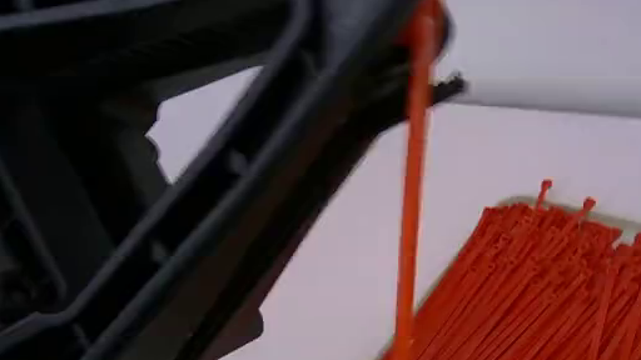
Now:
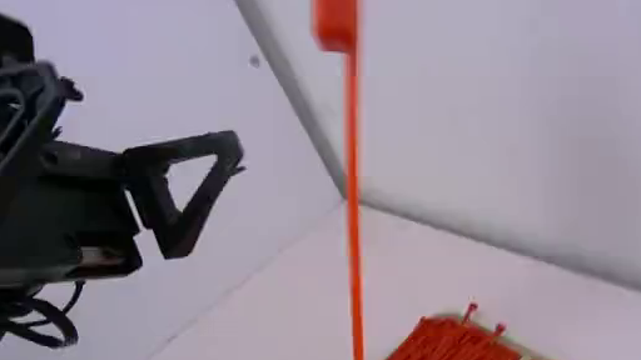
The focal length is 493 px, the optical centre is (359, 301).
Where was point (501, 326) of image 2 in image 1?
[589, 201]
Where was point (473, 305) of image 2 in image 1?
[547, 182]
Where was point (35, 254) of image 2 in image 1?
moved
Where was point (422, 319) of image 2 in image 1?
[486, 210]
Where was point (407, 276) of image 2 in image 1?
[451, 166]
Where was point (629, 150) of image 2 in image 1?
out of view
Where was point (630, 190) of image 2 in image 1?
out of view
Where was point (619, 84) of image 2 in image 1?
out of view
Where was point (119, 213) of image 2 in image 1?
moved
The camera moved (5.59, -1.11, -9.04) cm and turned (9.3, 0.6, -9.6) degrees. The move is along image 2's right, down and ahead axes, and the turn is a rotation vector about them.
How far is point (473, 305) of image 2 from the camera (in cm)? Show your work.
Same point in image 1: (547, 182)
Lens distortion: small
Corrected for the turn = (547, 182) rotated by (-9.3, -0.6, 9.6) degrees = (548, 296)
Disparity in x = 548 − 473 = 75 px
Pixels from centre = 548 − 359 = 189 px
Depth = (focal length × move right − pixels from centre × move ahead) / disparity = (493 × 5.59 − 189 × (-9.04)) / 75 = (2755.87 − (-1708.56)) / 75 = 4464.43 / 75 = 59.5 cm
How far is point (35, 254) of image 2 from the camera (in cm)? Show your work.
Same point in image 1: it moved, so can't triangulate
Estimated depth ≈ 21.1 cm
